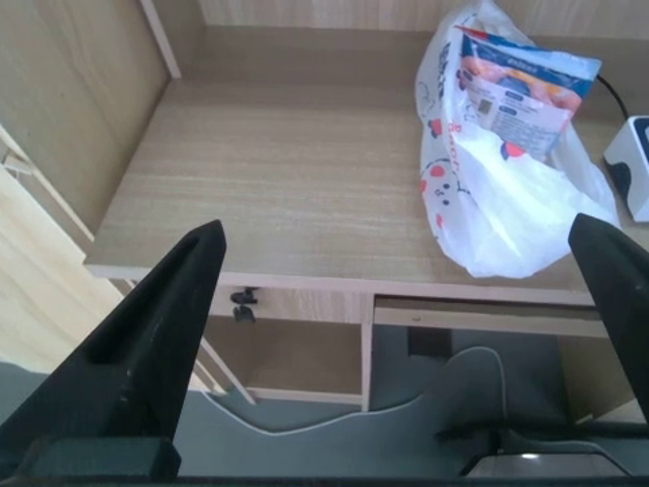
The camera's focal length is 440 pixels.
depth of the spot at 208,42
70.0 cm

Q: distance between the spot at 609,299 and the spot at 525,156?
28.4 cm

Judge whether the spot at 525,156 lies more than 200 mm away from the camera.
Yep

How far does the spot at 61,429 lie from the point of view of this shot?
7.1 cm

